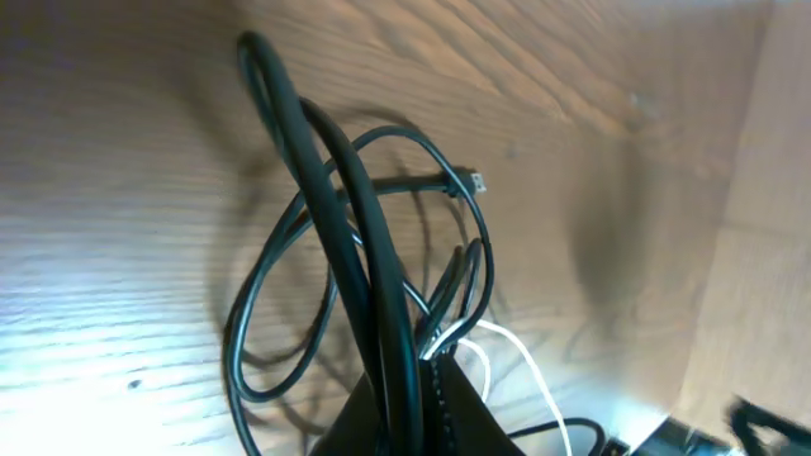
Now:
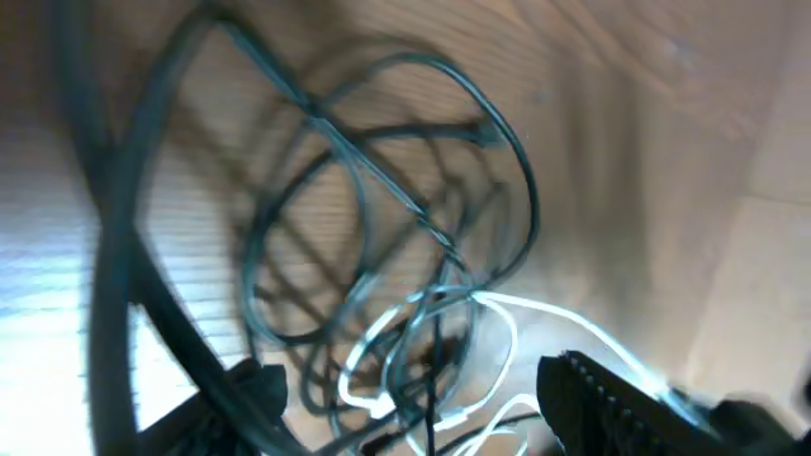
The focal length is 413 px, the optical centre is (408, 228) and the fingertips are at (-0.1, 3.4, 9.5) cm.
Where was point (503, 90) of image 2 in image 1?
[477, 148]
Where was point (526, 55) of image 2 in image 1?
[498, 117]
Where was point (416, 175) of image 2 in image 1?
[400, 229]
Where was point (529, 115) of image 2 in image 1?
[502, 169]
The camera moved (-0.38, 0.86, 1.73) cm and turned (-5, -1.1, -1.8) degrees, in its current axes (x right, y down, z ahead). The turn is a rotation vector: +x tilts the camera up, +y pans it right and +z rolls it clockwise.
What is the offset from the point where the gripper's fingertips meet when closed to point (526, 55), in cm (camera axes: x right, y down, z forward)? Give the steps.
In image 1: (498, 117)
Lens distortion: small
Without the rotation = (498, 117) rotated by (5, 1.1, 1.8) degrees = (513, 80)
Disparity in y = 80 - 55 = 25 px
Pixels from centre = 80 - 228 = -148 px
Depth = (focal length * move down - pixels from centre * move ahead) / disparity = (413 * 0.86 - (-148) * 1.73) / 25 = (355.18 - (-256.04)) / 25 = 611.22 / 25 = 24.4 cm
Right of the camera = (x - centre x) * depth / focal length = (526 - 408) * 24.4 / 413 = 7.0 cm
Down from the camera = (y - centre y) * depth / focal length = (55 - 228) * 24.4 / 413 = -10.2 cm
From the fingertips = (right, down, depth) - fingertips = (7.0, -10.2, 24.4) - (-0.1, 3.4, 9.5) = (7.1, -13.6, 14.9) cm
Is that point where the fingertips would close? no
